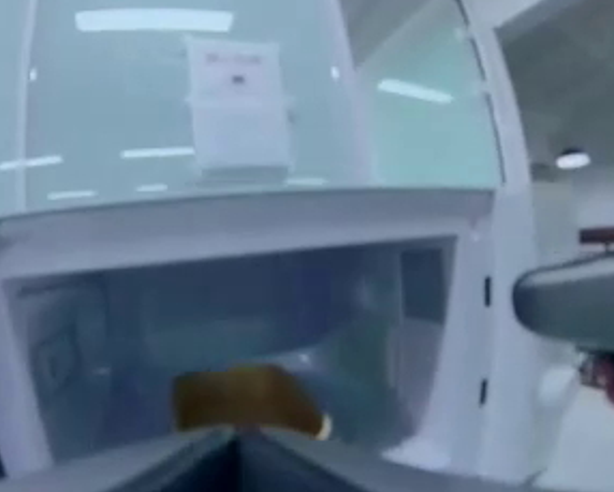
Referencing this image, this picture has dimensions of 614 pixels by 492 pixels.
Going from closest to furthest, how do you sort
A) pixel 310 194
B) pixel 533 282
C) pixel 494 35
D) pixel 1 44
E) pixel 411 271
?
pixel 533 282 < pixel 310 194 < pixel 411 271 < pixel 1 44 < pixel 494 35

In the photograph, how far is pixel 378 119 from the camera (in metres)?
1.525

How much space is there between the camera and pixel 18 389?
0.370 feet

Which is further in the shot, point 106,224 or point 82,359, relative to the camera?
point 82,359

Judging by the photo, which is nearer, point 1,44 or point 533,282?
point 533,282

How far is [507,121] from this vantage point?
5.108 feet

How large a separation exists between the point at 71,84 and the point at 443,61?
1.764 meters

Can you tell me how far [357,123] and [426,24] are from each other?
1.014 m

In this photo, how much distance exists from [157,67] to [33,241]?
1.011m

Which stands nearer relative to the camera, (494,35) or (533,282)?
(533,282)

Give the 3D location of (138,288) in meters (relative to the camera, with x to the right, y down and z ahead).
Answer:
(-0.213, 0.054, 0.372)

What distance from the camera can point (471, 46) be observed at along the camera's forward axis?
158.6cm

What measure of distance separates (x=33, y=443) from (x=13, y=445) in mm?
12

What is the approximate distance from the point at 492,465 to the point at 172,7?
135.2 cm

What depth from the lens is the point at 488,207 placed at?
23.7 cm

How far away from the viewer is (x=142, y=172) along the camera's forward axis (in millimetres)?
862

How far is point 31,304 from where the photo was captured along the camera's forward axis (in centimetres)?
13.6

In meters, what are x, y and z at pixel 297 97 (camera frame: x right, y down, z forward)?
(-0.020, -0.507, 1.075)

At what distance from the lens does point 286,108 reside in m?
1.053

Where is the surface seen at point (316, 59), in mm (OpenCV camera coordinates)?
(56, -678, 1118)

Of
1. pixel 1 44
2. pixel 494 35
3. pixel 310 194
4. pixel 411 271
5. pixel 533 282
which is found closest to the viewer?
pixel 533 282

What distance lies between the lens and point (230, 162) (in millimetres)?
970

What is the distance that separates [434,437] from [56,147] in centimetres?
108.0
